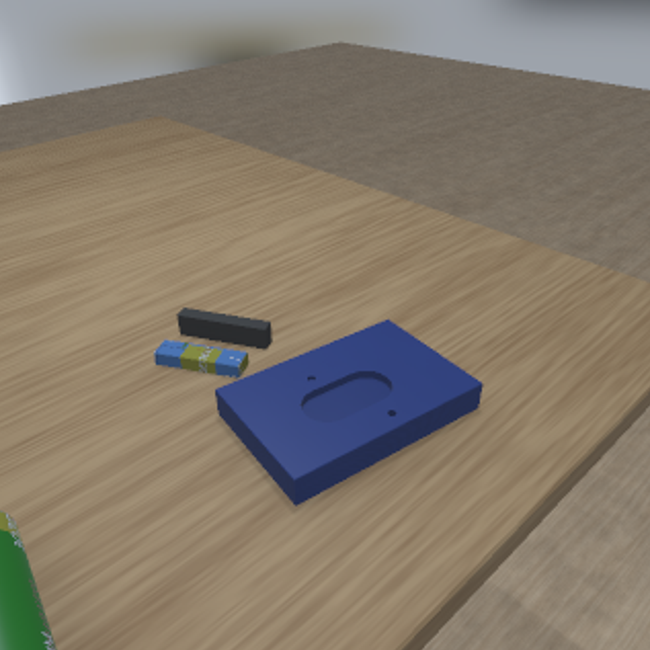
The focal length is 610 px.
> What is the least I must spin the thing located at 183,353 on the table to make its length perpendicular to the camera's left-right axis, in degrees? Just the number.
74
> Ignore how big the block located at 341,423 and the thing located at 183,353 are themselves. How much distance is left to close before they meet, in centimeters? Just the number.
2.9
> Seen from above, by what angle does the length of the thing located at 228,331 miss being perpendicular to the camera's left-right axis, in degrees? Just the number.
72
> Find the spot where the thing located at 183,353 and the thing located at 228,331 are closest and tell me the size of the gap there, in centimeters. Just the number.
2.5
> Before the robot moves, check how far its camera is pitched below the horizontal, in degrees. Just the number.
33
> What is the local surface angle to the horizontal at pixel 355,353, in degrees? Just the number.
0
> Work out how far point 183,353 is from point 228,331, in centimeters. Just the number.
4.8
